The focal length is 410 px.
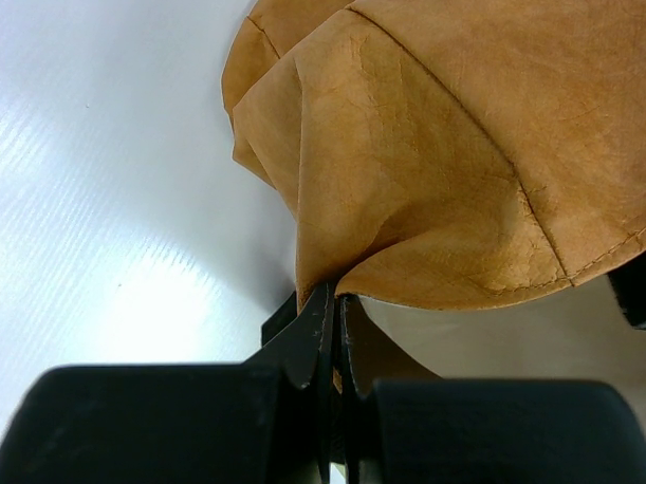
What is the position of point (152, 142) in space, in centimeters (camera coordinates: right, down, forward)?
(-10.8, -6.3, 26.4)

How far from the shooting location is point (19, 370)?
259 mm

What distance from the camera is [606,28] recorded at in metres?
0.098

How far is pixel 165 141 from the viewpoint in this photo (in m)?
0.267

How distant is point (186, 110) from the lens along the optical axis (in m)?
0.269

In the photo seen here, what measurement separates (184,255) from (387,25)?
0.220m

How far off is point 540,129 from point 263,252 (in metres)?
0.244

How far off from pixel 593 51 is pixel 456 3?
38 millimetres

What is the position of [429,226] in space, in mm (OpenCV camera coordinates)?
(33, -5, 128)

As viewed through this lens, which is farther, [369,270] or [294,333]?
[369,270]

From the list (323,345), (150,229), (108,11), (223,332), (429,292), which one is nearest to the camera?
(323,345)

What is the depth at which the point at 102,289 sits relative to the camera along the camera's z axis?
271mm

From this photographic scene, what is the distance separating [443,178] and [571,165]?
0.110 feet

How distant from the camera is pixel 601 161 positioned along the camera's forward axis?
102mm

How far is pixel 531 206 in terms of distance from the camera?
0.346 feet

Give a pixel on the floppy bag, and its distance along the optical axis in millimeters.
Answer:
(464,125), 114 millimeters

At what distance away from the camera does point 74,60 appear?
0.233 m

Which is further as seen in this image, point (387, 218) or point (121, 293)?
point (121, 293)
